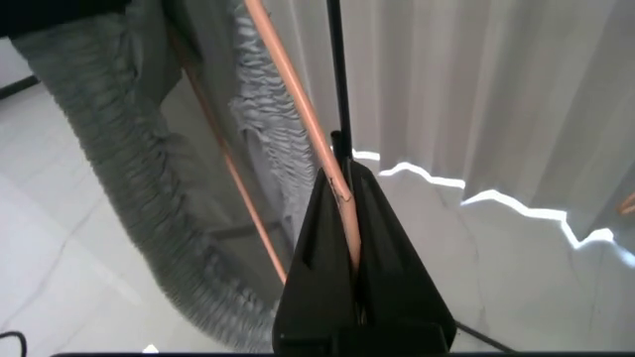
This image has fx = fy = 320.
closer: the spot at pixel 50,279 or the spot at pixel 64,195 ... spot at pixel 50,279
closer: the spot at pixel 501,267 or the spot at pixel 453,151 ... spot at pixel 501,267
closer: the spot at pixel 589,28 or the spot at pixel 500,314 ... spot at pixel 589,28
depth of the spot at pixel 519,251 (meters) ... 1.23
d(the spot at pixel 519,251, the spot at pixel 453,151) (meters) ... 0.47
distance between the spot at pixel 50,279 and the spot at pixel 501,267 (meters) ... 1.92
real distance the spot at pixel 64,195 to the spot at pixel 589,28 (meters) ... 2.46
